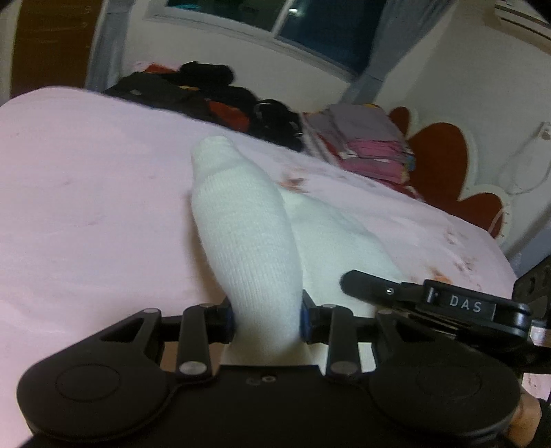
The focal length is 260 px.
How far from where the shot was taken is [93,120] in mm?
305

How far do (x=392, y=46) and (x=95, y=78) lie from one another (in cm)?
210.8

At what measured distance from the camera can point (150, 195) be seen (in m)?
0.268

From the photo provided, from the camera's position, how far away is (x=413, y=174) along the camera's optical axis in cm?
157.9

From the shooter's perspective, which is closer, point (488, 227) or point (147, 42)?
point (488, 227)

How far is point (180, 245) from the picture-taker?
0.809 feet

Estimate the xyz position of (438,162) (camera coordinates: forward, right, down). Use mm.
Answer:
(1390, 1119, -471)

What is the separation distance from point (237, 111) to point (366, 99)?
126.5cm

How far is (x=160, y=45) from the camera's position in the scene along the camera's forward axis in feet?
4.109

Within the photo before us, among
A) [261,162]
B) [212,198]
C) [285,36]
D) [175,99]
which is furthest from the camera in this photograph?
[285,36]

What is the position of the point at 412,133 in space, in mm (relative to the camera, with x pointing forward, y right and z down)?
(1610, 1071, -751)

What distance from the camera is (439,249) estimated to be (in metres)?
0.535

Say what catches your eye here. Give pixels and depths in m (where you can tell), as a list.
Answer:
- pink floral bedsheet (86, 214): 0.211 m
- white knitted garment (248, 234)
- red flower-shaped headboard (444, 165): 1.355 m

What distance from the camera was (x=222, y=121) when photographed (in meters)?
0.964

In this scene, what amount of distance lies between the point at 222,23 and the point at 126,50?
67.4 centimetres

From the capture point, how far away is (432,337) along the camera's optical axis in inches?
2.69

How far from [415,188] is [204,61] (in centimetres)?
168.4

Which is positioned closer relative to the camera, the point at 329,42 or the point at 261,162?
the point at 261,162
